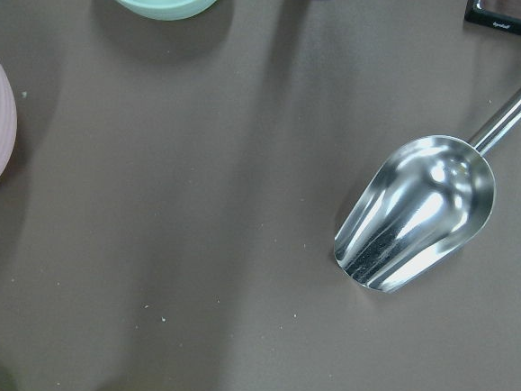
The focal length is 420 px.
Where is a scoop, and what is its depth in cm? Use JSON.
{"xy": [427, 201], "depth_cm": 35.7}
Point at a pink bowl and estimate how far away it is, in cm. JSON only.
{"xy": [2, 103], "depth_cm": 32.0}
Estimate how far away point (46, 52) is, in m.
0.392
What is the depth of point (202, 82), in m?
0.391
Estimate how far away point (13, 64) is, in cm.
39.1
